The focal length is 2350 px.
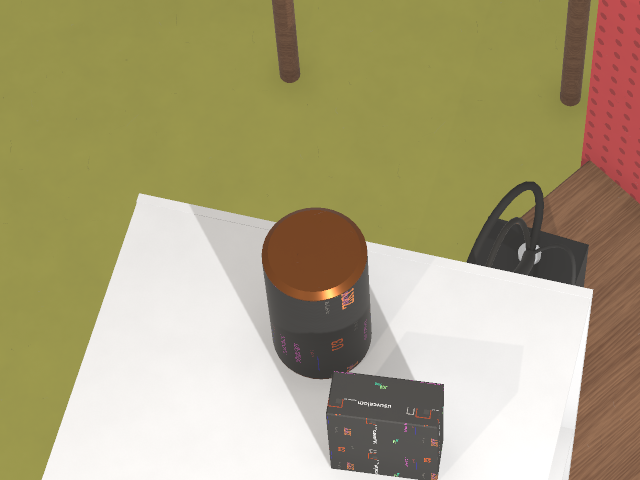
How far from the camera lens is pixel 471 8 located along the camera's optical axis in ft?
10.591

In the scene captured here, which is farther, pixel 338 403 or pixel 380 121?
pixel 380 121

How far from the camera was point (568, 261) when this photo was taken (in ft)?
7.062

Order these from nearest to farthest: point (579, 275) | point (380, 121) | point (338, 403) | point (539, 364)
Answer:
point (338, 403) < point (539, 364) < point (579, 275) < point (380, 121)

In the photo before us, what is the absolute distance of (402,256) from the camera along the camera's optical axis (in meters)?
1.593

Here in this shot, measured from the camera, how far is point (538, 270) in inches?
84.62

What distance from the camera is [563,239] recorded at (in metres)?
2.164

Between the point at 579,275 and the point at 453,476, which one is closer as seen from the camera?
the point at 453,476

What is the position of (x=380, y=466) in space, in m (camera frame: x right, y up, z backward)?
(0.039, -0.145, -1.504)

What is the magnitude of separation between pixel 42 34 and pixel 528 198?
2.337ft

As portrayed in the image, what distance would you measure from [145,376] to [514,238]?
0.682 m

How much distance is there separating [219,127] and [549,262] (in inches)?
42.24

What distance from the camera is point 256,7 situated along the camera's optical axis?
3.244 metres

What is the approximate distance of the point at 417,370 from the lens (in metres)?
1.552

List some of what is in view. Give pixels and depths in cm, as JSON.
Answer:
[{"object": "box", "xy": [385, 425], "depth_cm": 144.6}]

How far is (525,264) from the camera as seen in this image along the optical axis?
2.101 m

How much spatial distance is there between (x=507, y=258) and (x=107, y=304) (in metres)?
0.653

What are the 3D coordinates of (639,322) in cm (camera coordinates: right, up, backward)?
(31.1, -8.0, -228.6)
